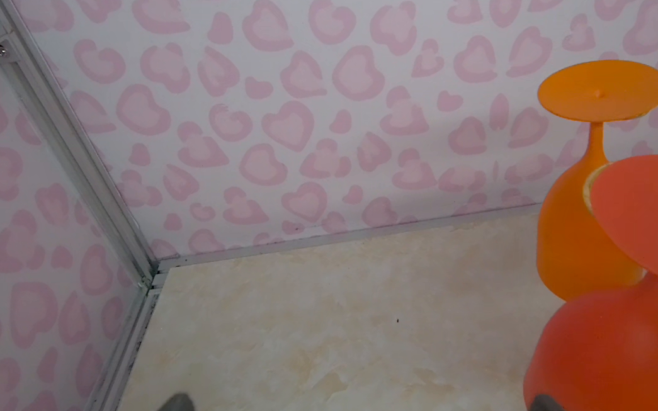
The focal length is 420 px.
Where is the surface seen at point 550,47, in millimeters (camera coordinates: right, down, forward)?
(297, -199, 537)

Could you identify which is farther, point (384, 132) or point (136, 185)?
point (136, 185)

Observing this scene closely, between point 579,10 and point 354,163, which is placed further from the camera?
point 354,163

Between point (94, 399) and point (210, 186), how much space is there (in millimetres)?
309

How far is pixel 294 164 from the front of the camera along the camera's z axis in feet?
2.123

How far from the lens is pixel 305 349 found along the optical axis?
1.836 feet

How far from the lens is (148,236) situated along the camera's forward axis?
0.733 meters

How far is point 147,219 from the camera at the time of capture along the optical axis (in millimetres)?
711

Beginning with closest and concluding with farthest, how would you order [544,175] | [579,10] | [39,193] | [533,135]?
1. [579,10]
2. [39,193]
3. [533,135]
4. [544,175]

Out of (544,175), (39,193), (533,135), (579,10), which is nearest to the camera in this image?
(579,10)

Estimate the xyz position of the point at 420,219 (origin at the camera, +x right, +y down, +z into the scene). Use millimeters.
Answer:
(155, 20, 709)

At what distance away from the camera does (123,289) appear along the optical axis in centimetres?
72.1

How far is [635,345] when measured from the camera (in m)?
0.209

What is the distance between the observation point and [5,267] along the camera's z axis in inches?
20.33

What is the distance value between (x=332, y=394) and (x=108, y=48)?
0.485 meters

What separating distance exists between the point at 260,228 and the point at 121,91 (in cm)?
28.1

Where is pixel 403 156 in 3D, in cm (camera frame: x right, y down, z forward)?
(11.5, -7.1, 63.7)

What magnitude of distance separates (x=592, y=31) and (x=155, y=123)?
1.986 ft

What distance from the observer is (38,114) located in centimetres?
56.3

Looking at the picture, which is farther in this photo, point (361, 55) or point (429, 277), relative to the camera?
point (429, 277)

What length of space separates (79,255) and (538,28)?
2.277 feet

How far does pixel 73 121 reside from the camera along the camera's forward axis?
59.5 centimetres

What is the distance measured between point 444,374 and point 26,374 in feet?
1.606
